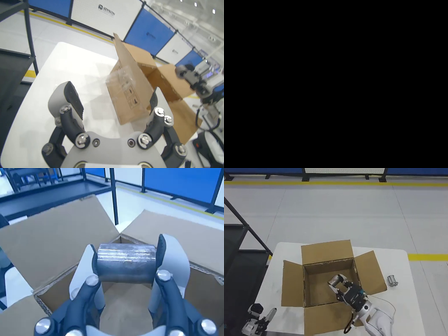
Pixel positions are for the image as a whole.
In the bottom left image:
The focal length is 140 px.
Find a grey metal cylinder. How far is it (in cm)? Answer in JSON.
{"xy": [126, 264], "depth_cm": 11.3}
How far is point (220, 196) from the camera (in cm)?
211.1
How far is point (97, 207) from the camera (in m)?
0.32
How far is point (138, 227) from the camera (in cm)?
38.0
